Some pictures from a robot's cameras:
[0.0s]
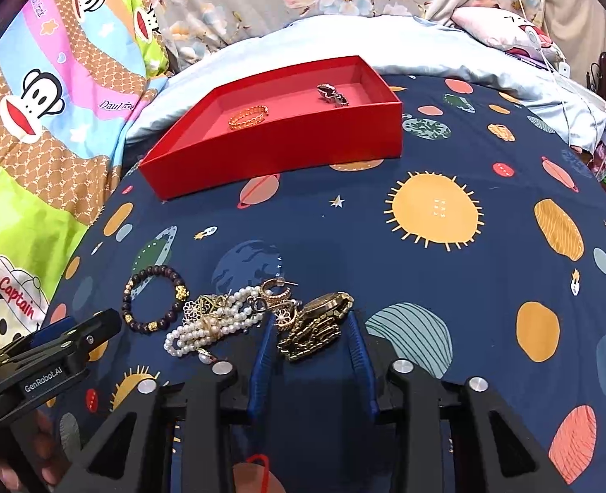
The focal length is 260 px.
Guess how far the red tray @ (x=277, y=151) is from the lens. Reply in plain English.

Maybe 199 millimetres.

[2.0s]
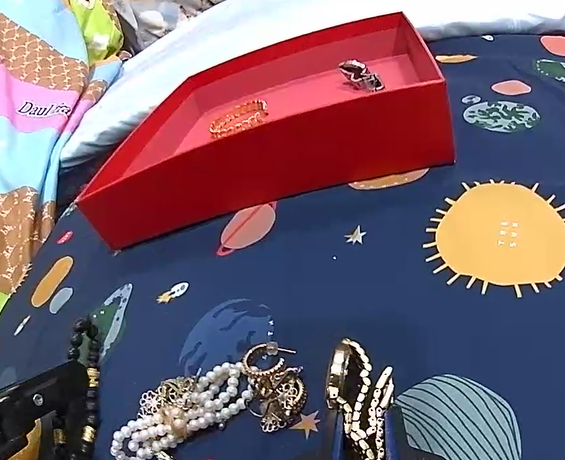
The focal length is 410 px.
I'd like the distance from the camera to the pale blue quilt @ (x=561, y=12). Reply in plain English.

About 325 millimetres from the camera.

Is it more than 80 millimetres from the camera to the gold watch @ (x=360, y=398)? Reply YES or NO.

YES

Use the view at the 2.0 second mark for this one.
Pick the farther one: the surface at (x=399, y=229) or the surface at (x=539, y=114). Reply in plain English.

My answer is the surface at (x=539, y=114).

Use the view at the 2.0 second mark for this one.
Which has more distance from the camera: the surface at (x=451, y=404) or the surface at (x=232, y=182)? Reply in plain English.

That's the surface at (x=232, y=182).

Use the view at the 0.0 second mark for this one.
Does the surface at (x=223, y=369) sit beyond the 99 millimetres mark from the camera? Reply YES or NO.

NO

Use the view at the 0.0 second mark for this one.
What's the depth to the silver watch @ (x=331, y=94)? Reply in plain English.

Approximately 296 millimetres.

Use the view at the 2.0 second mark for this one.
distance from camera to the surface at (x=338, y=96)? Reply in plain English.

Estimated at 348 millimetres.

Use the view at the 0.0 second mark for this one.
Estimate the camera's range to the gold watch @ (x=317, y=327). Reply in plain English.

117 millimetres, roughly.

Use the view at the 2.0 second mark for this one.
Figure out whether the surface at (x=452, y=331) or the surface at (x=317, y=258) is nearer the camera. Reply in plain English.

The surface at (x=452, y=331) is nearer the lens.

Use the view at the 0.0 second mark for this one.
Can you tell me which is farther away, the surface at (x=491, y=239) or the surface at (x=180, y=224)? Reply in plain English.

The surface at (x=180, y=224) is the farther one.

